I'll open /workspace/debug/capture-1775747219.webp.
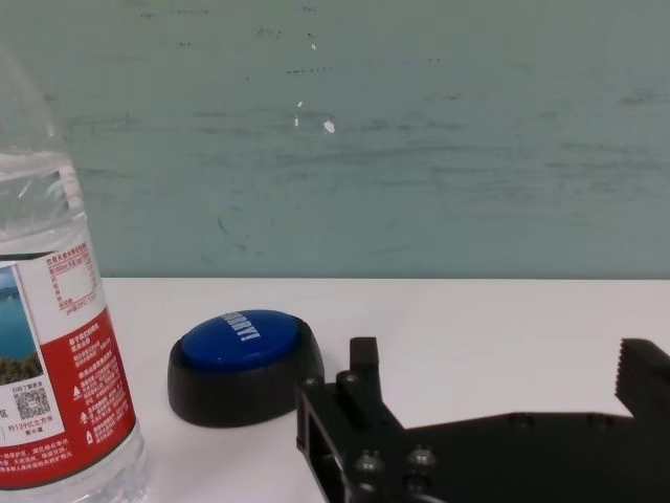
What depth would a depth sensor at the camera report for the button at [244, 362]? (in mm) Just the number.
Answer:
323
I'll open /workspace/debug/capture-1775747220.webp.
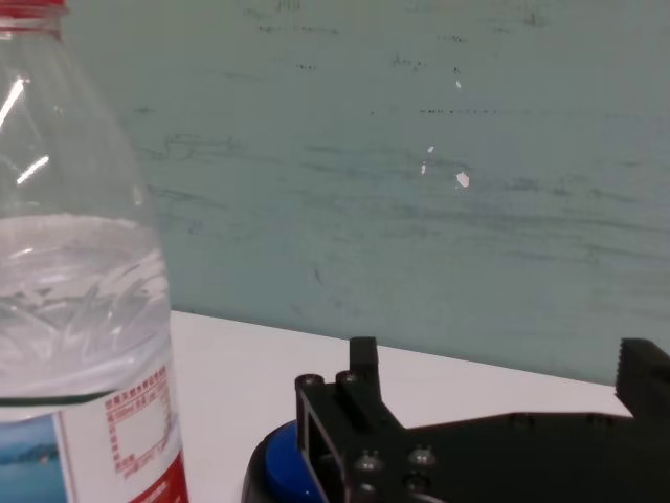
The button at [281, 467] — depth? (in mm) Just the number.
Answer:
262
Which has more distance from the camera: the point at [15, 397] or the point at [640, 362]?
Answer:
point at [640, 362]
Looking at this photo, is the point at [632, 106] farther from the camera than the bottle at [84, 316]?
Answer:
Yep.
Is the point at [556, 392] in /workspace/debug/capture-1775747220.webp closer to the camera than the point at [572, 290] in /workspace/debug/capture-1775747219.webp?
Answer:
Yep.
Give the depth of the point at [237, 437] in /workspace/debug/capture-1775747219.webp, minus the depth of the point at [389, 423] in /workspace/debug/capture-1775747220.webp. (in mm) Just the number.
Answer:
195
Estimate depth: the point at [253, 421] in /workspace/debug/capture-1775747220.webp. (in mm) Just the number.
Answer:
360
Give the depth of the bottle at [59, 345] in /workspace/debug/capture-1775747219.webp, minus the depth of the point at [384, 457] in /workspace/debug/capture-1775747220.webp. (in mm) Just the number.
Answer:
118
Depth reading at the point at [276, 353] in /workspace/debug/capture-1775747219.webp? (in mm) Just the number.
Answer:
330
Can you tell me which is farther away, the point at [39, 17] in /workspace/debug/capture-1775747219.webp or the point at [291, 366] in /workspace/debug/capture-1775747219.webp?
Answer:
point at [39, 17] in /workspace/debug/capture-1775747219.webp
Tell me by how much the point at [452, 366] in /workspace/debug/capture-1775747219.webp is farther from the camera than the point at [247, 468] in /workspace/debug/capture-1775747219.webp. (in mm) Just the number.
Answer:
72
